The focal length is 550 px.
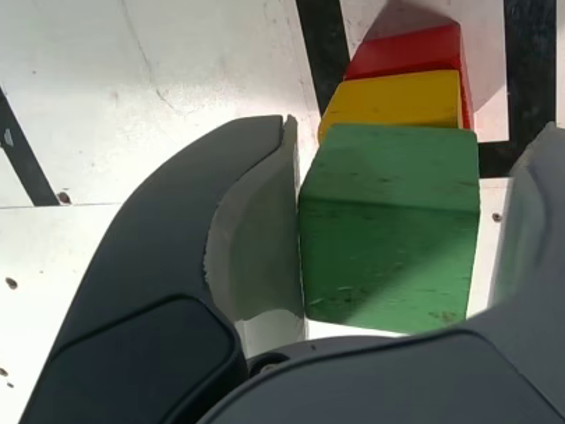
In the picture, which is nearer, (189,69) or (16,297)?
(189,69)

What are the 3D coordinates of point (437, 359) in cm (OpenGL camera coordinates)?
(1.7, -1.6, -6.0)

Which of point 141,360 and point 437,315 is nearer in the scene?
point 141,360

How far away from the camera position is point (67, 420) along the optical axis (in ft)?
0.208

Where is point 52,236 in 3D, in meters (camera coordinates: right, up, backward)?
(-0.143, -0.015, -0.343)

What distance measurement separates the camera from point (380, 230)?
111mm

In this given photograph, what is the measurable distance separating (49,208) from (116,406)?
0.959 feet

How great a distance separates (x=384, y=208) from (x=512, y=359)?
2.06 inches

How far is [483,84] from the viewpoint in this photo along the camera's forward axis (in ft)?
0.707

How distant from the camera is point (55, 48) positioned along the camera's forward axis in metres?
0.263

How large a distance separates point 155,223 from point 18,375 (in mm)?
433

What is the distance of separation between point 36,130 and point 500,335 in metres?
0.290

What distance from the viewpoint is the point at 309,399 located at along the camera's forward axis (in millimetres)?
59

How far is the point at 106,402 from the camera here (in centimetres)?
6.5

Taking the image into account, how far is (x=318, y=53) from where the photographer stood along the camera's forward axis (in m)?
0.228

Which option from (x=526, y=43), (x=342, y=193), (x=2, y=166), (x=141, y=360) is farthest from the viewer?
(x=2, y=166)

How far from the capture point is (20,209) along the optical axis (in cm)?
33.7

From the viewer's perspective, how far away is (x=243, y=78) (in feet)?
0.801

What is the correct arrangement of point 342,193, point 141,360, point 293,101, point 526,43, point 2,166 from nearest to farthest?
point 141,360
point 342,193
point 526,43
point 293,101
point 2,166

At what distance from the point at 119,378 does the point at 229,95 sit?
19.9 centimetres

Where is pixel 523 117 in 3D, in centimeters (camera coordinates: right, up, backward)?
(9.9, 3.9, -21.9)

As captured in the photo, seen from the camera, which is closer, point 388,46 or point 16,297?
point 388,46

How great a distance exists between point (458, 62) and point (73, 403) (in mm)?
158
